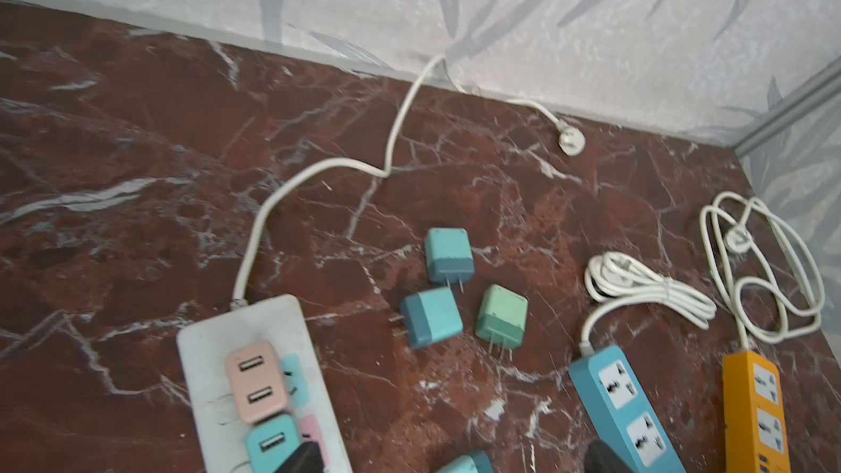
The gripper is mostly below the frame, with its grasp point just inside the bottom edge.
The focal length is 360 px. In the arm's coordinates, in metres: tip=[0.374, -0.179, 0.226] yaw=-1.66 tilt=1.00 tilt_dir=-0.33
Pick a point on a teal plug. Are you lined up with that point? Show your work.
Teal plug: pixel (431, 315)
Spot straight below the gripper: (355, 460)
Gap right in the picture ≈ 0.050 m
Gap up in the picture ≈ 0.105 m
Picture right, in the arm's axes = (cos(yaw), sin(yaw)) = (cos(-1.66), sin(-1.66)) = (-0.089, -0.996)
Picture up, in the arm's axes = (-sin(yaw), cos(yaw)) = (0.996, -0.089)
Move = gap right · picture right + gap up · picture up = 0.050 · (-0.089, -0.996) + 0.105 · (0.996, -0.089) = (0.100, -0.059) m
Goal = tip + move = (0.374, -0.179) + (0.100, -0.059) = (0.474, -0.238) m
Length of the move = √(0.100² + (-0.059)²) = 0.116 m
Lined up (within 0.02 m)? 0.116 ≥ 0.02, so no
